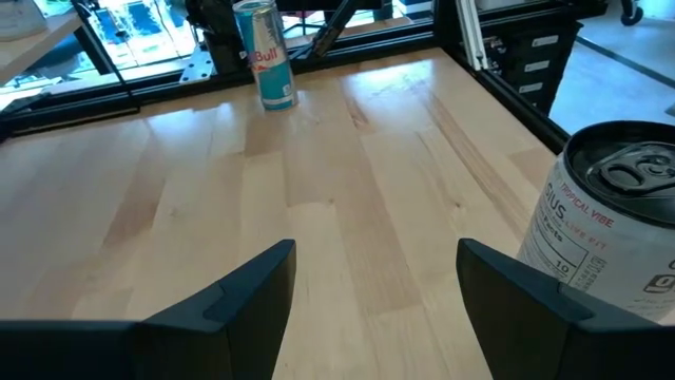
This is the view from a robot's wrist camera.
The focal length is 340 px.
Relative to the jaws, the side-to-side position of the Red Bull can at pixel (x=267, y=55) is 104 millimeters left.
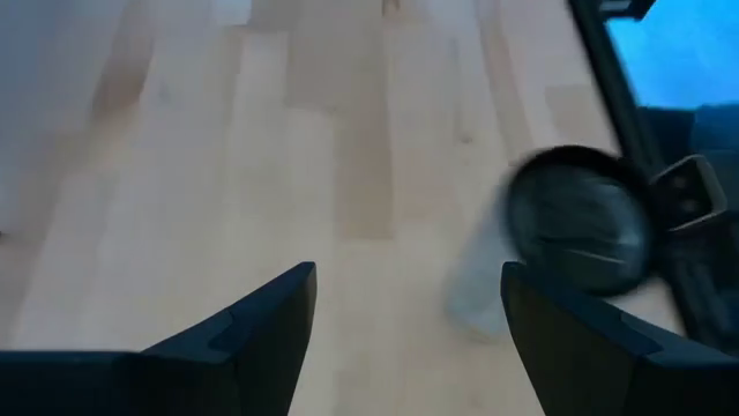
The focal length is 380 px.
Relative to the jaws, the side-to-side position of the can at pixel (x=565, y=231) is 51 millimeters right.
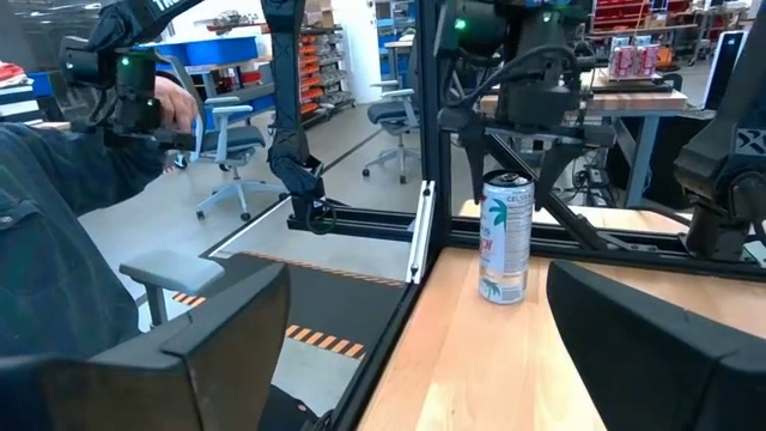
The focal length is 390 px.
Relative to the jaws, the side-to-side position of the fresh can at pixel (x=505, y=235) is 129 millimeters right.
